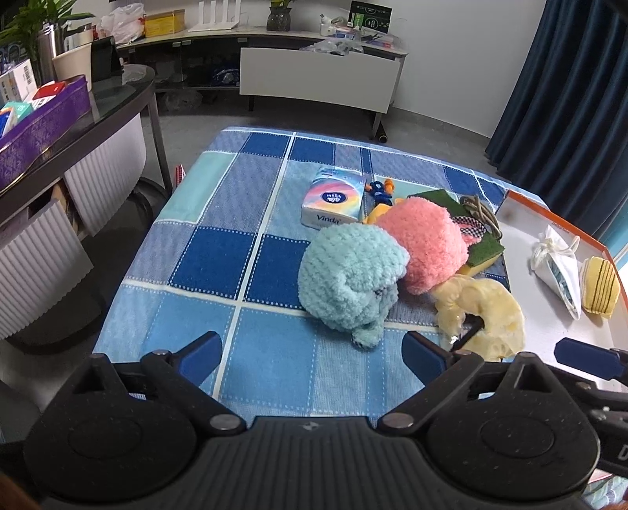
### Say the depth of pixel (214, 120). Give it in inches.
~48.4 inches

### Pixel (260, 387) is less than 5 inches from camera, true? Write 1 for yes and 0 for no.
0

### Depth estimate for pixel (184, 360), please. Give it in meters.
~0.105 meters

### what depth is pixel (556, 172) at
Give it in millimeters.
~911 millimeters

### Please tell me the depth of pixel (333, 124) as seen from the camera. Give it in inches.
~51.8 inches

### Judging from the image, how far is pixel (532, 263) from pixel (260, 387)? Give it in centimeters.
~32.3 centimeters

